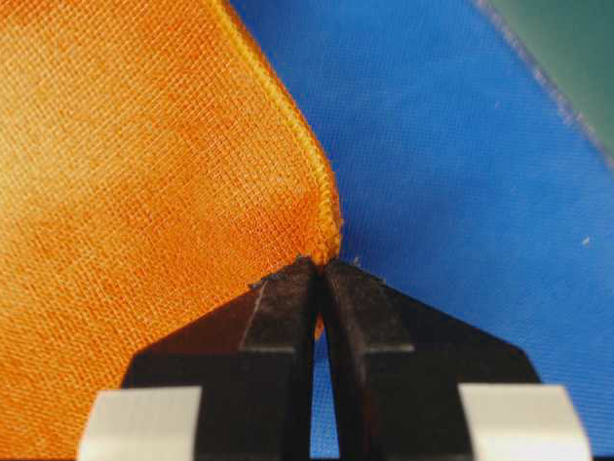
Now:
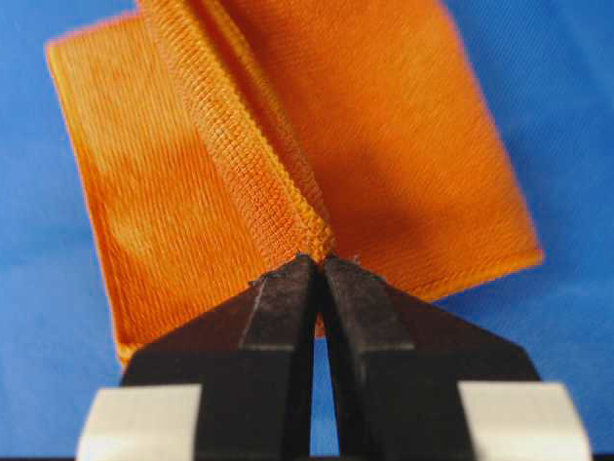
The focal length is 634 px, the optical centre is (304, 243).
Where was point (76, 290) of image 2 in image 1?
out of view
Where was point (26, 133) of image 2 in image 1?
out of view
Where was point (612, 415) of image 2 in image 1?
out of view
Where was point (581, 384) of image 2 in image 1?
out of view
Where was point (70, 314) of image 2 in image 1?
out of view
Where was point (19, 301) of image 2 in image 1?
out of view
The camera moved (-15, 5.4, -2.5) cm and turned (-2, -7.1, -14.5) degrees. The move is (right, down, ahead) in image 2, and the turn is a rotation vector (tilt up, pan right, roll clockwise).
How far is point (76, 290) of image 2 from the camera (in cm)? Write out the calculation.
In image 1: out of view, so can't triangulate
Estimated depth ≈ 24.4 cm
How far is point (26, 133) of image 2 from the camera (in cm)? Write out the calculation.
In image 1: out of view, so can't triangulate
Estimated depth ≈ 25.9 cm
